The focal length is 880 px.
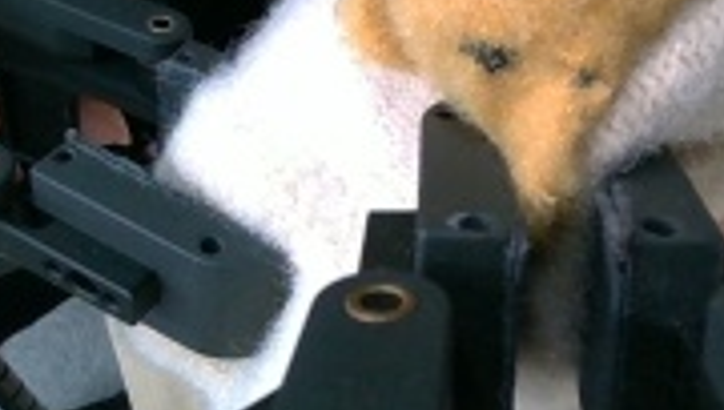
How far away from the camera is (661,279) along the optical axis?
7.5cm

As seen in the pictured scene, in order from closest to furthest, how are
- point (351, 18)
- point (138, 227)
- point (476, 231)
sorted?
point (476, 231), point (351, 18), point (138, 227)

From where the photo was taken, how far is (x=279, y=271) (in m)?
0.136

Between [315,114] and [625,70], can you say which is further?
[315,114]

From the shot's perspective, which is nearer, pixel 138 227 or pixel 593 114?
pixel 593 114

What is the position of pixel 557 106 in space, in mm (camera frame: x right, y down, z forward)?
(20, -10, 89)

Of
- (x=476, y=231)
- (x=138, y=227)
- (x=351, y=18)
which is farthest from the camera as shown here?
(x=138, y=227)

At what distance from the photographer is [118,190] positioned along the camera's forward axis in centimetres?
13.0

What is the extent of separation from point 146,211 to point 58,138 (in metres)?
0.071

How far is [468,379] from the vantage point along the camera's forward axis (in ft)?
0.263

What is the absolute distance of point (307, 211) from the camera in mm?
137

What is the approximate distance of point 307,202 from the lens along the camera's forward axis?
13.6cm

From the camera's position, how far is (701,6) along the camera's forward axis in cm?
8.6

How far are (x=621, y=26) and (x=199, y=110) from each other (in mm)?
82

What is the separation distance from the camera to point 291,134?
0.136 meters

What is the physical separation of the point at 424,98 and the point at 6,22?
0.100 metres

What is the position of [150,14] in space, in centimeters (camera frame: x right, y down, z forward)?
(-3.9, -3.5, 16.2)

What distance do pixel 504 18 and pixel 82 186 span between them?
7.1 cm

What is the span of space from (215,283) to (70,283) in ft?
0.081

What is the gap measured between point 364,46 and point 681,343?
0.053 m

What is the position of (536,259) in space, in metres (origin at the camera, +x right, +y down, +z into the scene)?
(0.019, 0.006, 0.093)

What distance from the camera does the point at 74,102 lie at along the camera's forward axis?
0.181 metres
